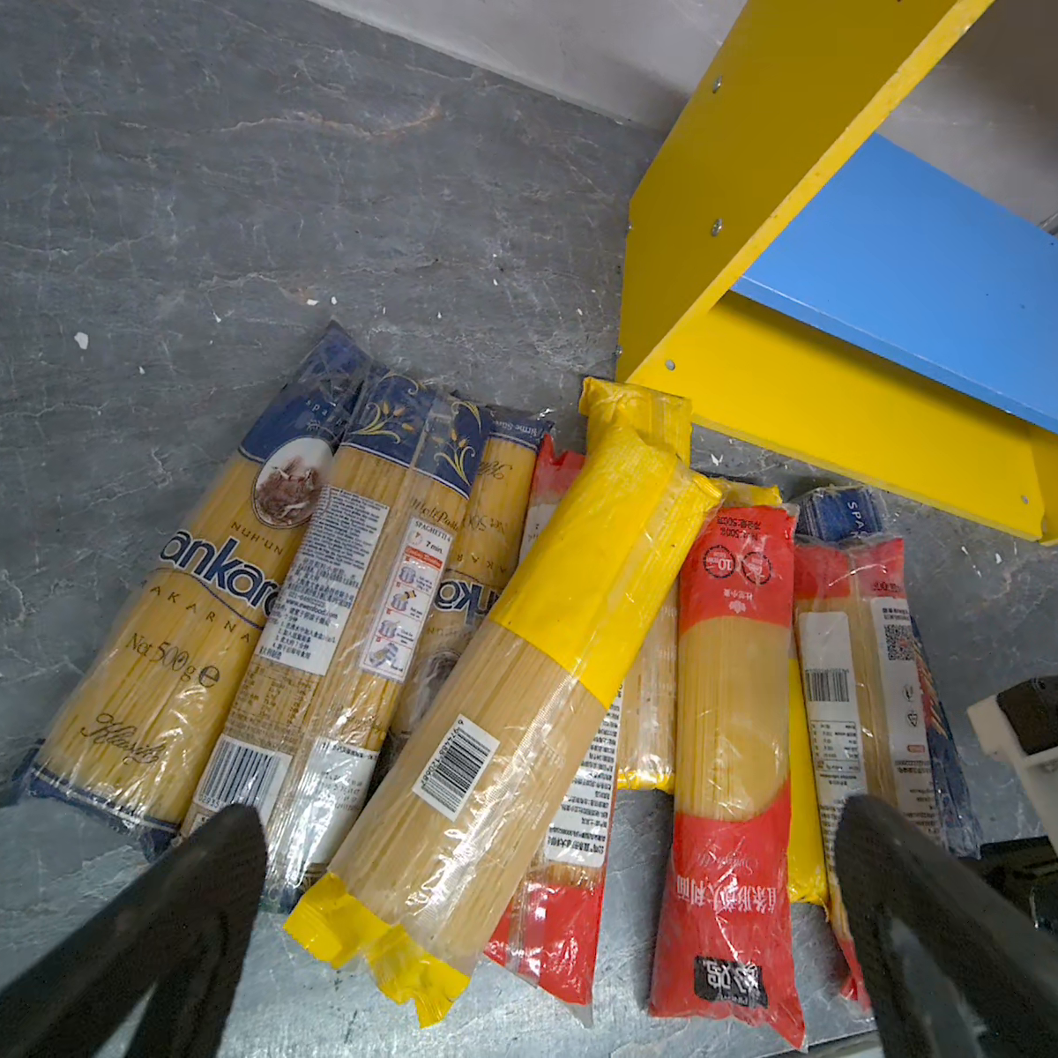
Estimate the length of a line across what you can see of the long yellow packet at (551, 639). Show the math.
Actual size ≈ 37.8 cm
Edge pixels: (369, 967), (685, 399)
Size in pixels = sqrt((685 - 369)^2 + (967 - 399)^2) = 650 px
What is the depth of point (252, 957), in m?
0.282
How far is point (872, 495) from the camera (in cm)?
50.2
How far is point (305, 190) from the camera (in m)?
0.426
